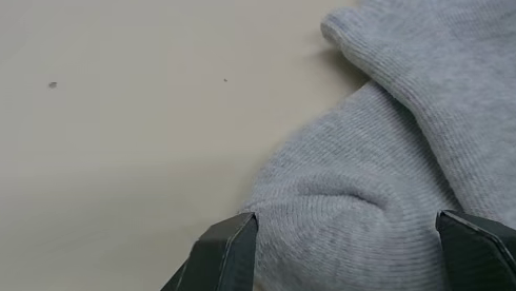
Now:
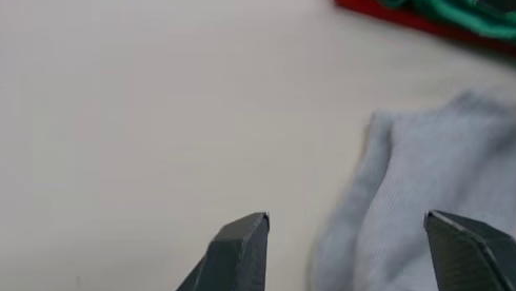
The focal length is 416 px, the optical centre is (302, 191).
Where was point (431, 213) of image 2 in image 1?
on the gripper
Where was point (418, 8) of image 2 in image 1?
out of view
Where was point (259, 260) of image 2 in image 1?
on the gripper
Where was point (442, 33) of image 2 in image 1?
out of view
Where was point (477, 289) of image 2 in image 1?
on the gripper
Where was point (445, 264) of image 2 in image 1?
on the gripper
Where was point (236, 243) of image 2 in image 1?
on the gripper
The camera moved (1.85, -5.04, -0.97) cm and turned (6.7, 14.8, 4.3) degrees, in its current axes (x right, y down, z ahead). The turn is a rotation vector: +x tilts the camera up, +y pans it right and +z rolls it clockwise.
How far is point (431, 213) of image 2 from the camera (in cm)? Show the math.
Same point in image 1: it moves with the camera, so can't triangulate
Depth ≈ 10.0 cm
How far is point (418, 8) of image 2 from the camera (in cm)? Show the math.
Same point in image 1: out of view, so can't triangulate
Depth ≈ 34.2 cm
